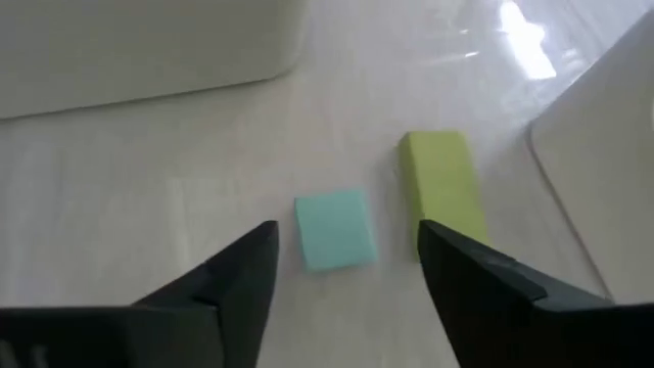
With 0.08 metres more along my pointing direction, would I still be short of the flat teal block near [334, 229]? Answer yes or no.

No.

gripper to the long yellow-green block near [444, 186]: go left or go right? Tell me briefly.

The long yellow-green block near [444, 186]? right.

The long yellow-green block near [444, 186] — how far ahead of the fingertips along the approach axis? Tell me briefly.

Something like 0.047 metres.

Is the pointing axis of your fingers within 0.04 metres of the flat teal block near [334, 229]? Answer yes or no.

Yes.

